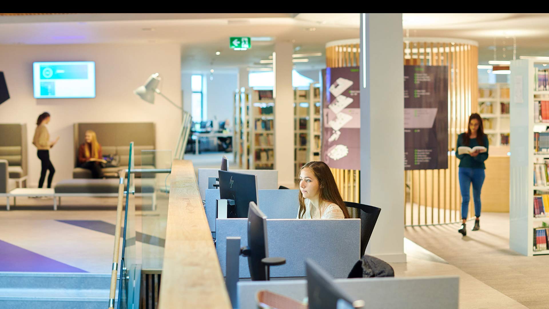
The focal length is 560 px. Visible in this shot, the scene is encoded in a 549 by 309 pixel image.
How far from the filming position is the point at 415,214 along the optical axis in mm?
8328

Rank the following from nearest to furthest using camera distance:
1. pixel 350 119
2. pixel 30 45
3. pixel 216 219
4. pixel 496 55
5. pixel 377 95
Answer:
pixel 216 219, pixel 377 95, pixel 350 119, pixel 30 45, pixel 496 55

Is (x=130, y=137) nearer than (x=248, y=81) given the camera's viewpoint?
Yes

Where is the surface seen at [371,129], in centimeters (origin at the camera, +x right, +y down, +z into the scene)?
(94, -24, 538)

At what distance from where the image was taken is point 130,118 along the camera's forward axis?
460 inches

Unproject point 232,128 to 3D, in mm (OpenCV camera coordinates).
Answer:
(-1502, -917, 20016)

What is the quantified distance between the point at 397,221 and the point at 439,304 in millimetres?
3776

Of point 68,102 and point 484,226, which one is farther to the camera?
point 68,102

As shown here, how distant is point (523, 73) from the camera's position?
19.3 feet

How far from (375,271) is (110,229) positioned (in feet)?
19.7

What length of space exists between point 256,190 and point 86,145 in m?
8.33

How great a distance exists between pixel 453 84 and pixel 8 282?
597 centimetres

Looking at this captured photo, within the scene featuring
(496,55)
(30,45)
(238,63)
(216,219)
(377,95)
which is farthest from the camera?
(238,63)

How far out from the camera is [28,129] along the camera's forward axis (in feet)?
37.6

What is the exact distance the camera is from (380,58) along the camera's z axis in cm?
536

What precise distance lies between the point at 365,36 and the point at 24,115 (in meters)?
8.51

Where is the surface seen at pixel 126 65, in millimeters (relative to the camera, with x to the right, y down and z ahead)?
(-3073, -1859, 11617)

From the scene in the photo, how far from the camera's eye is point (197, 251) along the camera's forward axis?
2025 mm

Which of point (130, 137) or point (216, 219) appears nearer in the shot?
point (216, 219)

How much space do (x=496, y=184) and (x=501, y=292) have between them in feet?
14.0

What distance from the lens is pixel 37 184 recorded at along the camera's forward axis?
11.6 meters

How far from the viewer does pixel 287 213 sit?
4.02 meters

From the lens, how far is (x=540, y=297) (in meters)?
4.42
